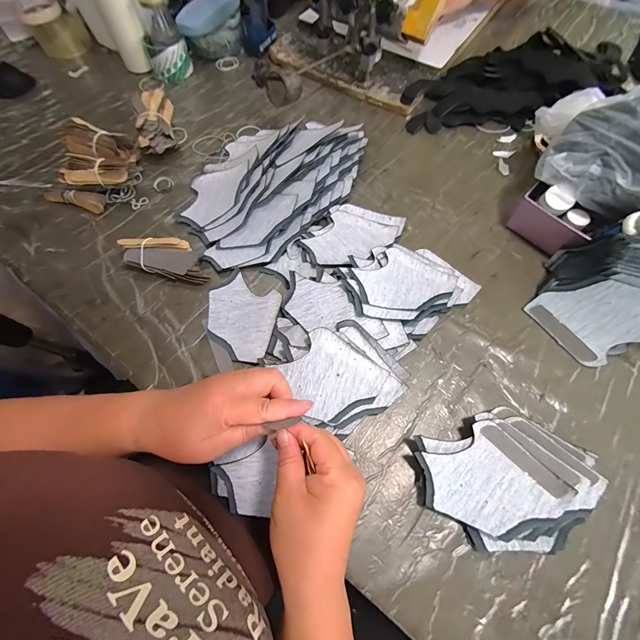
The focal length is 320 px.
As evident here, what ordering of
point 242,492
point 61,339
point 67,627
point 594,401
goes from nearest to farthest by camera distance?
point 67,627 < point 242,492 < point 594,401 < point 61,339

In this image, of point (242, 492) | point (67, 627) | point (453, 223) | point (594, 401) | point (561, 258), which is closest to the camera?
point (67, 627)

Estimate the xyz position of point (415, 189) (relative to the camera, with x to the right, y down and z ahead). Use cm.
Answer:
(15.8, -21.7, 52.7)

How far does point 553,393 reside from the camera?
0.388 meters

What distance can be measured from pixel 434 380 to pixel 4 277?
831mm

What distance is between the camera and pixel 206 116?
2.004 feet

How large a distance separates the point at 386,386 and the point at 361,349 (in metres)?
0.052

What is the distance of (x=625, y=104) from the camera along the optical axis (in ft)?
1.255

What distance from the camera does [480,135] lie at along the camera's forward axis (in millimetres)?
576

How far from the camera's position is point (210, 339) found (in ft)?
1.375

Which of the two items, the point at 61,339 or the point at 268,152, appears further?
the point at 61,339

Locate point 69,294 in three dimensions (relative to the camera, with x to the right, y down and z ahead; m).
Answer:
(-0.356, -0.037, 0.442)

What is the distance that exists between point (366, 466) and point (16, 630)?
0.942ft

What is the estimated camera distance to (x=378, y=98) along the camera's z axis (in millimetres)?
612

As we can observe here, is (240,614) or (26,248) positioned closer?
(240,614)

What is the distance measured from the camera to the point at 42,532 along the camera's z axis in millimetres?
190

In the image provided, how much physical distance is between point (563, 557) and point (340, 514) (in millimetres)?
262

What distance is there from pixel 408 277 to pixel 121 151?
0.508 meters

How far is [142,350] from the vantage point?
1.342 ft

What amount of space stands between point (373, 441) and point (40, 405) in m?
0.341

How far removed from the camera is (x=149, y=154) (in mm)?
543

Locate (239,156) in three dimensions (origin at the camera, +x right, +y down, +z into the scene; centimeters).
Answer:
(-13.7, -27.8, 53.3)

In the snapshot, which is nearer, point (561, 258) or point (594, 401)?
point (594, 401)
